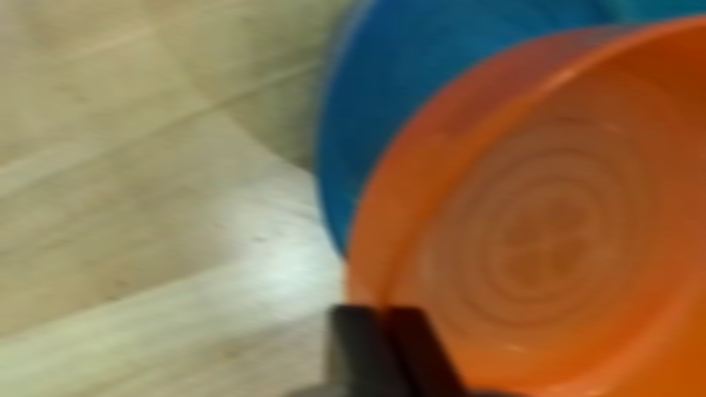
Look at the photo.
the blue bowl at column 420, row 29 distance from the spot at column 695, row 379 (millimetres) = 110
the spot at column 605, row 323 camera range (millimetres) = 229
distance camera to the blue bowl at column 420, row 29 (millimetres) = 258
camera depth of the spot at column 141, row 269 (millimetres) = 280
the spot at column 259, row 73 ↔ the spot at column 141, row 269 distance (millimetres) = 70
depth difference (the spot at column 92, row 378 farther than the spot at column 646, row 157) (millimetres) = 72
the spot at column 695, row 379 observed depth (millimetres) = 223
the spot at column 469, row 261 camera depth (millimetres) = 215
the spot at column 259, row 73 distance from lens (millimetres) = 268
